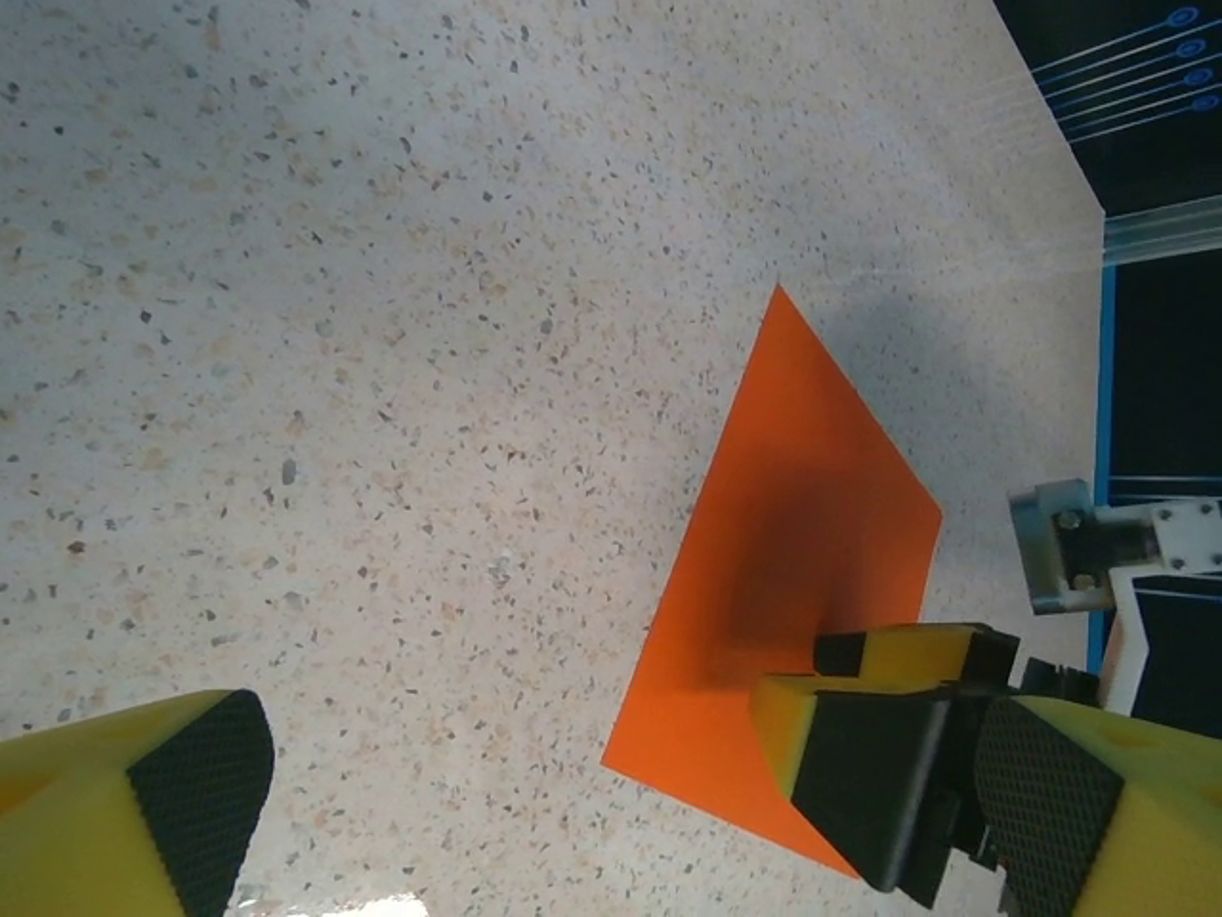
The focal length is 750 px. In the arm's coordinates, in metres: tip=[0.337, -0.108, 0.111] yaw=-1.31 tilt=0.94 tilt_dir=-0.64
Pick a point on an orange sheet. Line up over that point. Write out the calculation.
Orange sheet: pixel (812, 530)
Spot straight below the gripper: (288, 628)
Offset right in the image ≈ 0.223 m
Offset up in the image ≈ 0.014 m
Image right, in the arm's axes = (cos(yaw), sin(yaw)) = (cos(-1.31), sin(-1.31)) = (0.258, -0.966)
Image up, in the arm's axes = (-sin(yaw), cos(yaw)) = (0.966, 0.258)
Move = offset right * image right + offset up * image up = 0.223 * (0.258, -0.966) + 0.014 * (0.966, 0.258) = (0.071, -0.212) m
Goal = tip + move = (0.337, -0.108) + (0.071, -0.212) = (0.408, -0.320) m
Length of the move = sqrt(0.071^2 + (-0.212)^2) = 0.224 m
Already lined up (within 0.02 m)? 0.224 >= 0.02, so no
